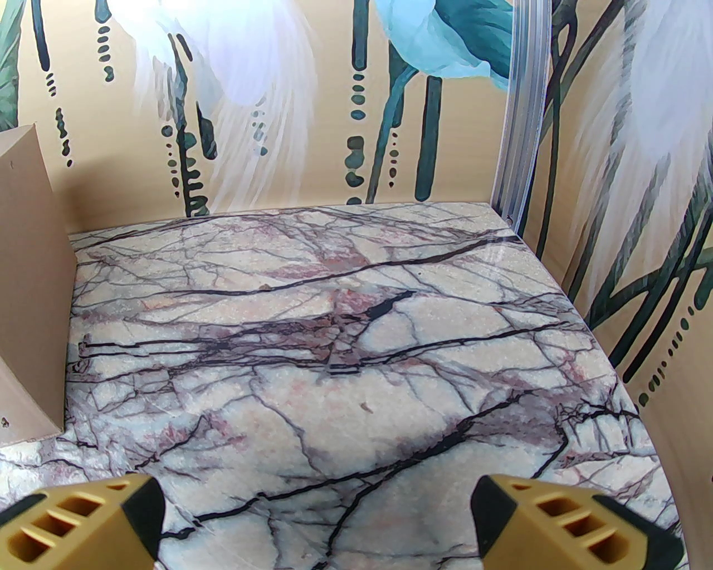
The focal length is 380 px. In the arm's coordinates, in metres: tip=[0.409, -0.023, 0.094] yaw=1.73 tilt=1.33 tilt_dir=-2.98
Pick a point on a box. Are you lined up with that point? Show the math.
Box: at (38, 262)
Going straight down, the gripper lands at: (327, 536)
Offset right in the image ≈ -0.226 m
Offset up in the image ≈ 0.150 m
Image right, in the arm's axes = (cos(yaw), sin(yaw)) = (cos(1.73), sin(1.73)) = (-0.159, 0.987)
Image up, in the arm's axes = (-sin(yaw), cos(yaw)) = (-0.987, -0.159)
Move = offset right × image right + offset up × image up = -0.226 × (-0.159, 0.987) + 0.150 × (-0.987, -0.159) = (-0.112, -0.247) m
Goal = tip + move = (0.409, -0.023) + (-0.112, -0.247) = (0.297, -0.270) m
Length of the move = √((-0.112)² + (-0.247)²) = 0.271 m
Lined up (within 0.02 m)? 0.271 ≥ 0.02, so no
